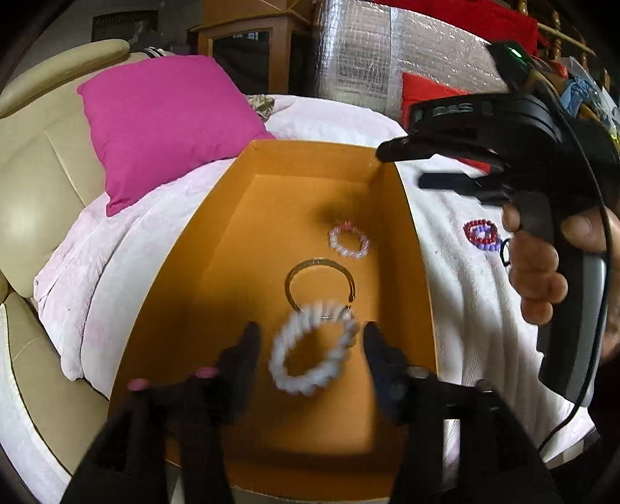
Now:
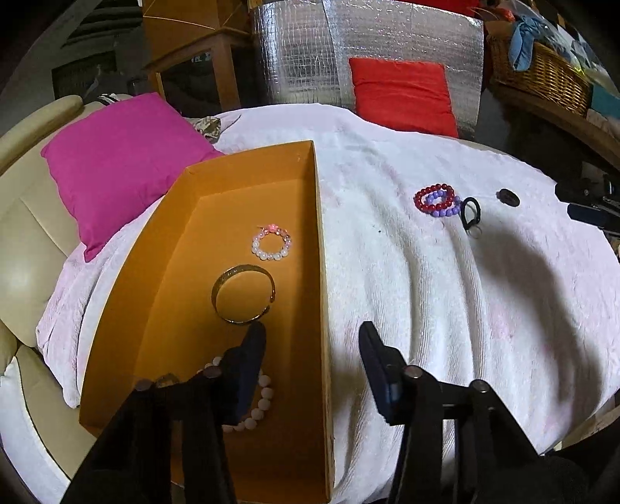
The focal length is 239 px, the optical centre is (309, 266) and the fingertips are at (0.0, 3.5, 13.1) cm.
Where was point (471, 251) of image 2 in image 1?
[509, 287]
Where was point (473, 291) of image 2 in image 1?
[509, 322]
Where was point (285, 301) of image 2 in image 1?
[364, 303]
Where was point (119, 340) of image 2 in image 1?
[165, 318]
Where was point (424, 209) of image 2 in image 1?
[472, 240]
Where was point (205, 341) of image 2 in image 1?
[275, 333]
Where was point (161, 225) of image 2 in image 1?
[224, 194]
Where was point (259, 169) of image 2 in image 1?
[330, 163]
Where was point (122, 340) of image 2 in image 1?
[168, 317]
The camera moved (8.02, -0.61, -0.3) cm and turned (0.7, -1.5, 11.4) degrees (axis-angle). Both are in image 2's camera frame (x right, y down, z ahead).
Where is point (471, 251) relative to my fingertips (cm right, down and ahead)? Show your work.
Same point in image 1: (509, 287)
Lens distortion: too large to triangulate
Estimated depth ≈ 22.5 cm
Right of the camera ≈ 18.3 cm
Down from the camera ≈ -1.6 cm
Offset = (right, down, depth) − fingertips = (18.3, -1.6, 22.5) − (0.0, 3.5, 13.1) = (18.3, -5.1, 9.4) cm
Would closing now pinch that exact spot? no
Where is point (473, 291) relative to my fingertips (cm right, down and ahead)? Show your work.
Same point in image 1: (509, 322)
Lens distortion: too large to triangulate
Estimated depth ≈ 19.1 cm
Right of the camera ≈ 15.9 cm
Down from the camera ≈ 2.5 cm
Offset = (right, down, depth) − fingertips = (15.9, 2.5, 19.1) − (0.0, 3.5, 13.1) = (15.9, -1.0, 6.0) cm
Would closing now pinch that exact spot? no
